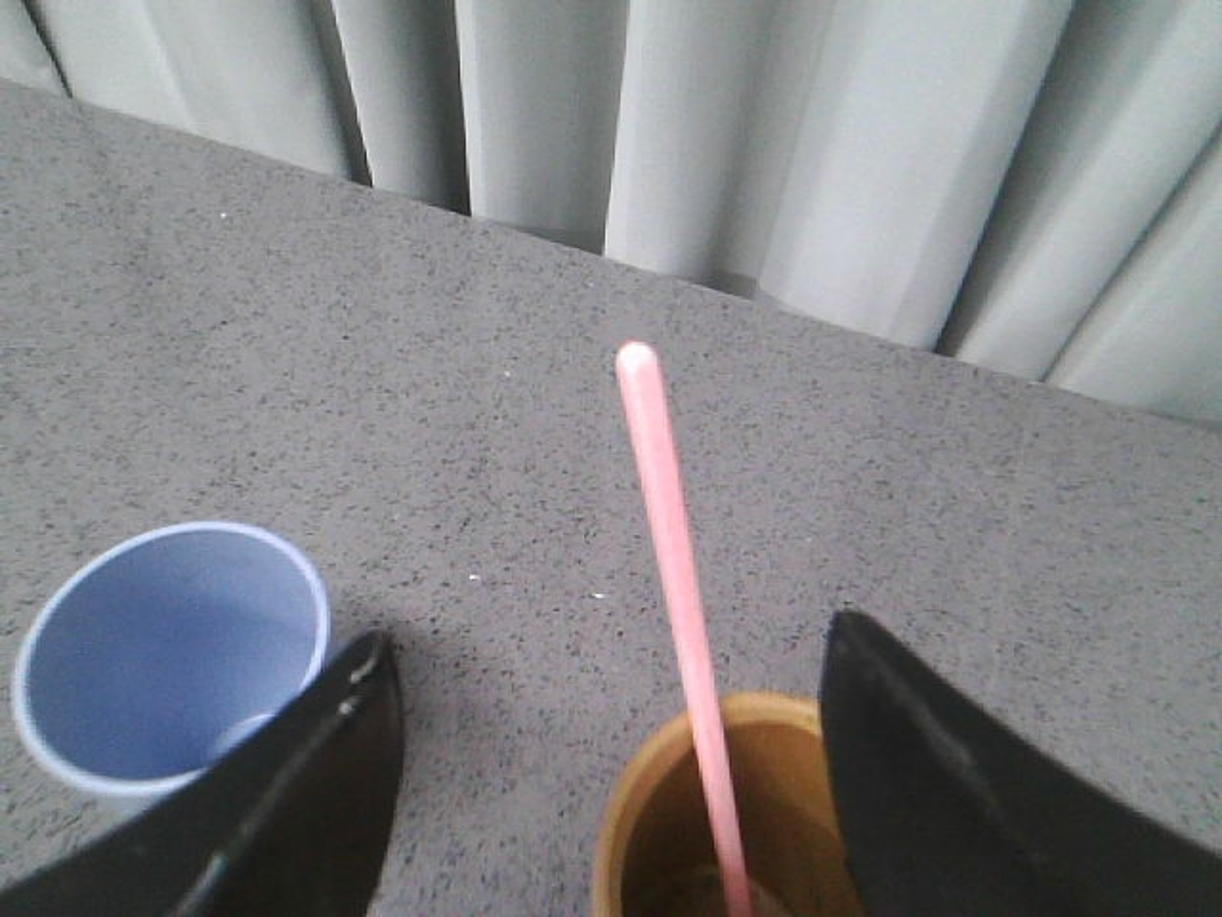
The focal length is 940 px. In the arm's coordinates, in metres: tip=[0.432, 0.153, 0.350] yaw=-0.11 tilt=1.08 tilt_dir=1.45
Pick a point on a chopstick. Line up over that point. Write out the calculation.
Chopstick: at (676, 593)
Going straight down, the gripper lands: below the picture
Gap right in the picture ≈ 0.012 m
Gap up in the picture ≈ 0.056 m
Picture right, in the arm's axes = (cos(yaw), sin(yaw)) = (cos(-0.11), sin(-0.11)) = (0.994, -0.110)
Picture up, in the arm's axes = (-sin(yaw), cos(yaw)) = (0.110, 0.994)
Move = gap right × picture right + gap up × picture up = 0.012 × (0.994, -0.110) + 0.056 × (0.110, 0.994) = (0.018, 0.054) m
Goal = tip + move = (0.432, 0.153) + (0.018, 0.054) = (0.450, 0.207) m
Distance to move = √(0.018² + 0.054²) = 0.057 m
Lined up already (within 0.02 m)? 0.057 ≥ 0.02, so no
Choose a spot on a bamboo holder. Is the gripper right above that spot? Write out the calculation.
Bamboo holder: at (659, 788)
Going straight down, the gripper lands: below the picture
Gap right in the picture ≈ 0.009 m
Gap up in the picture ≈ 0.032 m
Picture right, in the arm's axes = (cos(yaw), sin(yaw)) = (cos(-0.11), sin(-0.11)) = (0.994, -0.110)
Picture up, in the arm's axes = (-sin(yaw), cos(yaw)) = (0.110, 0.994)
Move = gap right × picture right + gap up × picture up = 0.009 × (0.994, -0.110) + 0.032 × (0.110, 0.994) = (0.012, 0.031) m
Goal = tip + move = (0.432, 0.153) + (0.012, 0.031) = (0.444, 0.184) m
Distance to move = √(0.012² + 0.031²) = 0.033 m
Lined up (within 0.02 m)? 0.033 ≥ 0.02, so no
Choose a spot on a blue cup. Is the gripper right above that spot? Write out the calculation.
Blue cup: at (168, 654)
Going straight down, the gripper lands: below the picture
Gap right in the picture ≈ -0.137 m
Gap up in the picture ≈ 0.091 m
Picture right, in the arm's axes = (cos(yaw), sin(yaw)) = (cos(-0.11), sin(-0.11)) = (0.994, -0.110)
Picture up, in the arm's axes = (-sin(yaw), cos(yaw)) = (0.110, 0.994)
Move = gap right × picture right + gap up × picture up = -0.137 × (0.994, -0.110) + 0.091 × (0.110, 0.994) = (-0.126, 0.106) m
Goal = tip + move = (0.432, 0.153) + (-0.126, 0.106) = (0.306, 0.259) m
Distance to move = √((-0.126)² + 0.106²) = 0.165 m
Lined up (within 0.02 m)? 0.165 ≥ 0.02, so no
